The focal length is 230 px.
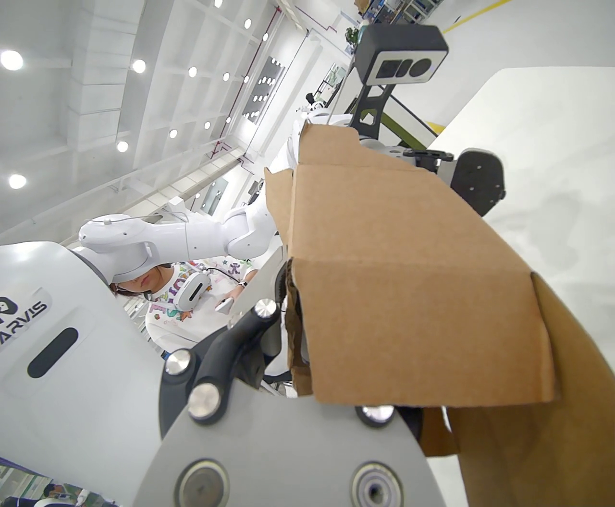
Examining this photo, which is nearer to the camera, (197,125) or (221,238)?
(221,238)

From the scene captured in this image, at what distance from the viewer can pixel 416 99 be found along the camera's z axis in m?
1.908

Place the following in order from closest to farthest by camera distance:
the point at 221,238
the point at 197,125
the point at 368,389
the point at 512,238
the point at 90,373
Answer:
the point at 368,389
the point at 512,238
the point at 90,373
the point at 221,238
the point at 197,125

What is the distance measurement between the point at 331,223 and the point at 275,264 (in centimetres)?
3.4

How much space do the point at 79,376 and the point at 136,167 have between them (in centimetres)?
562.5

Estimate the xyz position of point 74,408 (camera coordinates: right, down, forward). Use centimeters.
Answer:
(-29.9, 22.3, 26.5)

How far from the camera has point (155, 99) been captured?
13.936 ft

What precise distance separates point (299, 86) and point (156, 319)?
19.408 feet

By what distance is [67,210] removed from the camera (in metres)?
3.868

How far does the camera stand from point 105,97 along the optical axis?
12.282 feet

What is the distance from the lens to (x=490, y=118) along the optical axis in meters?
0.370

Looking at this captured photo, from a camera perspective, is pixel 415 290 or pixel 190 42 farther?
pixel 190 42

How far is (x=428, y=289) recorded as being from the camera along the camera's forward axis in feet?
0.224

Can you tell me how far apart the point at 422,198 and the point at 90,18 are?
5.036 m

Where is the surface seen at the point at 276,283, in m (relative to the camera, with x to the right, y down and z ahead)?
(-0.011, 0.018, 0.094)

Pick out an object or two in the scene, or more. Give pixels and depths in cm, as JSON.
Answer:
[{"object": "carton", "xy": [408, 288], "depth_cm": 6.8}]

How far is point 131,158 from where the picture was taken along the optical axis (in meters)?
4.509

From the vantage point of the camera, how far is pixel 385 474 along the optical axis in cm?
4.5
